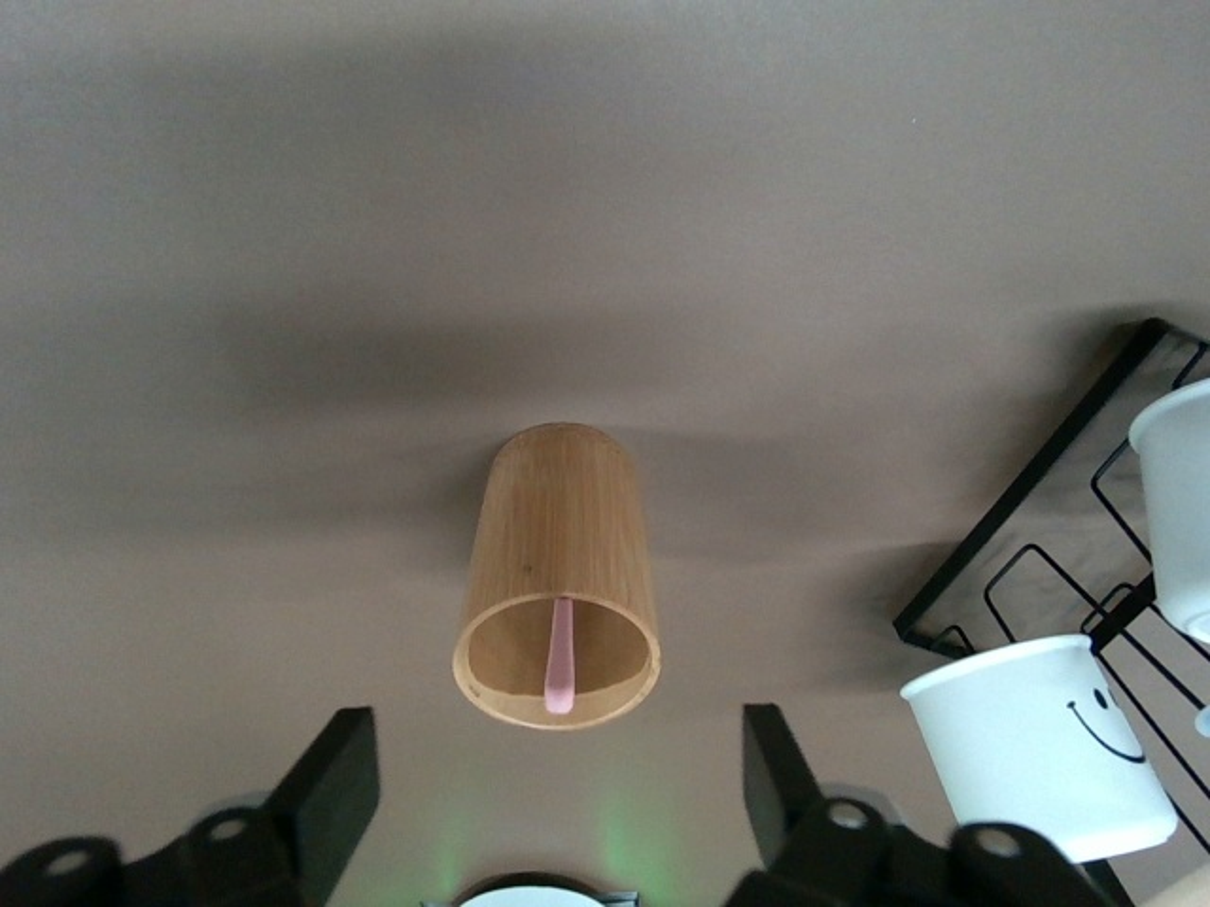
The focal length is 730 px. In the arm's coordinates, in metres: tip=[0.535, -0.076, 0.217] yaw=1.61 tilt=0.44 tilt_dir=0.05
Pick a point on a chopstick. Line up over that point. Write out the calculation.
Chopstick: at (560, 660)
Going straight down, the gripper lands at: (578, 339)
Error right in the picture ≈ -0.007 m
Error up in the picture ≈ -0.087 m
Picture right, in the arm's axes = (cos(yaw), sin(yaw)) = (cos(1.61), sin(1.61)) = (-0.039, 0.999)
Picture up, in the arm's axes = (-sin(yaw), cos(yaw)) = (-0.999, -0.039)
Move = error right * picture right + error up * picture up = -0.007 * (-0.039, 0.999) + (-0.087) * (-0.999, -0.039) = (0.087, -0.004) m
Target = tip + move = (0.535, -0.076) + (0.087, -0.004) = (0.622, -0.080) m
Length of the move = sqrt(0.087^2 + (-0.004)^2) = 0.087 m
Lined up before the move (within 0.02 m)? 0.087 >= 0.02, so no
